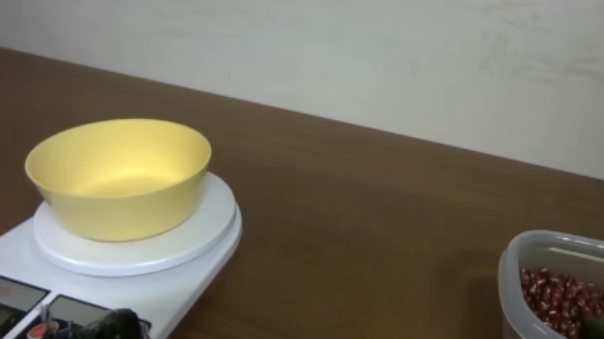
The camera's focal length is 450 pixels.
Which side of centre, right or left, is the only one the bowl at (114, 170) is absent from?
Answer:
right
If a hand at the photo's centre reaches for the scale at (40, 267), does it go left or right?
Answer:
left
